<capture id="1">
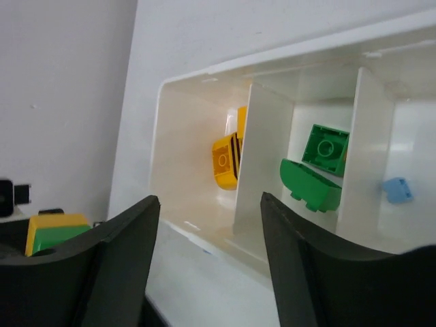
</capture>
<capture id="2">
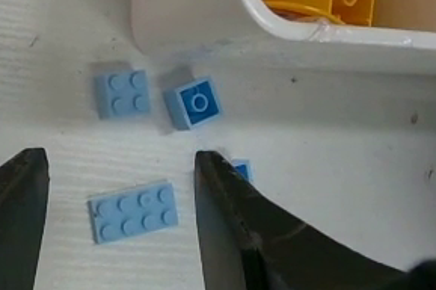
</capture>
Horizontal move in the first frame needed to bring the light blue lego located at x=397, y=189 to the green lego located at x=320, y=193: left.
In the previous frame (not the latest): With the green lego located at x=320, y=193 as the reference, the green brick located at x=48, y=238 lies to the left in the picture.
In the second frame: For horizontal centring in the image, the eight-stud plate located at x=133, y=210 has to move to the right.
